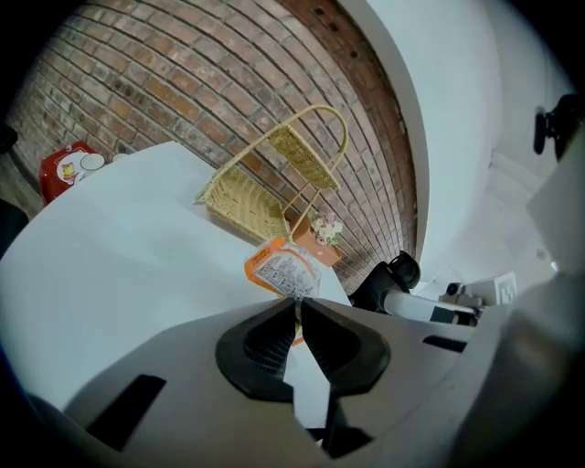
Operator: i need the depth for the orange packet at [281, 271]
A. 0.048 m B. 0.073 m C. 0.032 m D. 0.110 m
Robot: D
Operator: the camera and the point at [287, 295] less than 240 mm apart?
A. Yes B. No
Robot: A
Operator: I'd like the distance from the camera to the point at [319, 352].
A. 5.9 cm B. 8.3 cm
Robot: B
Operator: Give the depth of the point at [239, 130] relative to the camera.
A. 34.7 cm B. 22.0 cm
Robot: A
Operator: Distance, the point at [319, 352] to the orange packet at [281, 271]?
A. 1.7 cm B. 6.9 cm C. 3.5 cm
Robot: B
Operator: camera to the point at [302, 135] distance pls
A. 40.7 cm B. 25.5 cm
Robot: A
